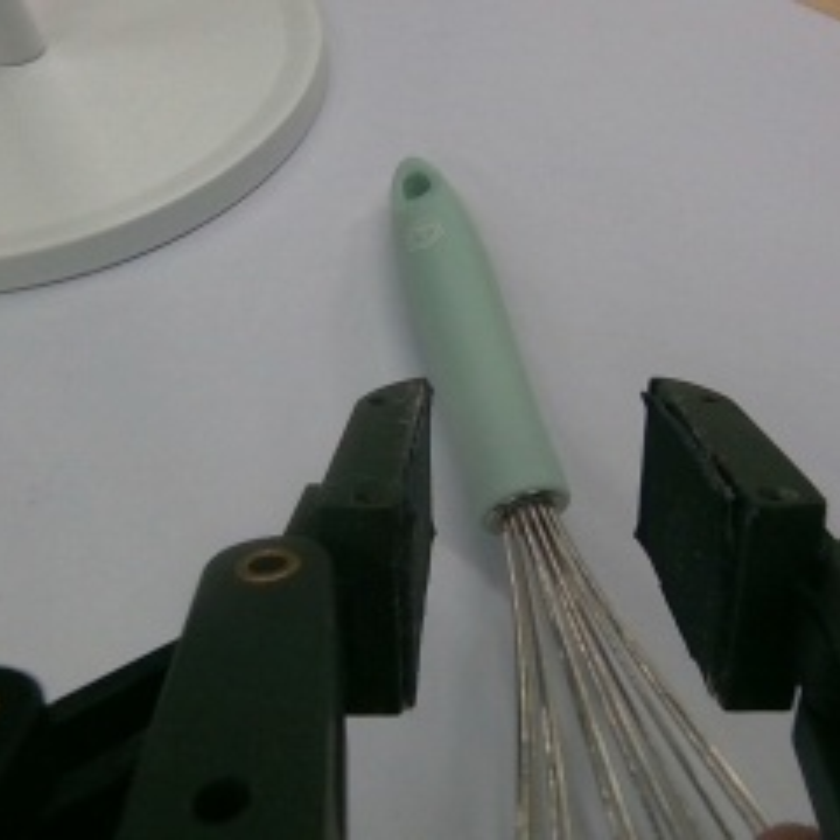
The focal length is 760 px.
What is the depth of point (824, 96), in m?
0.279
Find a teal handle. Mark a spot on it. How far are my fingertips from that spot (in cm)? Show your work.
Where the fingertips would meet: at (555, 463), depth ≈ 11.2 cm
Teal handle: at (474, 358), depth ≈ 18.3 cm
Forward = object depth - fingertip depth = 18.3 - 11.2 = 7.1 cm
Right of the fingertips ≈ -1.4 cm
Down from the fingertips ≈ -2.1 cm
Straight-line distance = √(forward² + right² + down²) = √(7.1² + (-1.4)² + (-2.1)²) = 7.5 cm
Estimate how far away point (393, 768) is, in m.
0.152
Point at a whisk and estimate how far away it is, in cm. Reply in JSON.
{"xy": [670, 792], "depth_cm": 13.8}
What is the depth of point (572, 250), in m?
0.233
